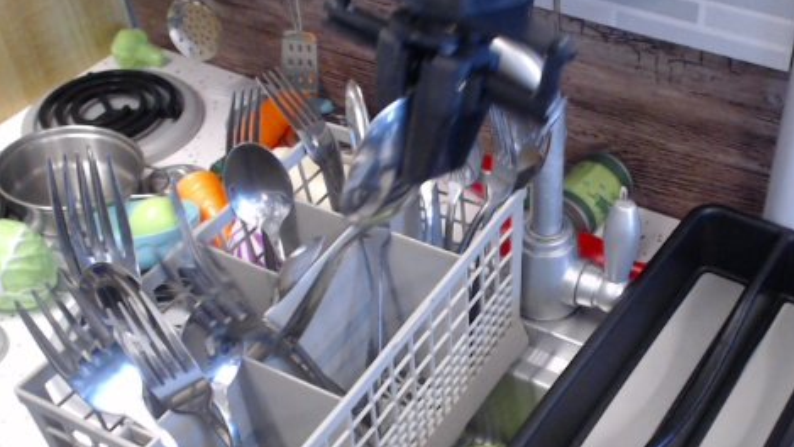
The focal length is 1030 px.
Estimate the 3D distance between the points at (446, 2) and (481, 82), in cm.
2.9
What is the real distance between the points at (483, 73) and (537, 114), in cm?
2.5
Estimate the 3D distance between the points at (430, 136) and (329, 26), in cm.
6.2
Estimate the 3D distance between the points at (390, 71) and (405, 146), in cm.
3.2
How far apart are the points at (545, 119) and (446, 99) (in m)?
0.04
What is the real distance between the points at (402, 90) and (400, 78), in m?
0.005
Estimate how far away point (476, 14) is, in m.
0.34
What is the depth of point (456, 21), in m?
0.34
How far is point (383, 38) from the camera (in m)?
0.36
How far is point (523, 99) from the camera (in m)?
0.35
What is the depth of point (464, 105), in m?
0.36
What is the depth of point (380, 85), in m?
0.37
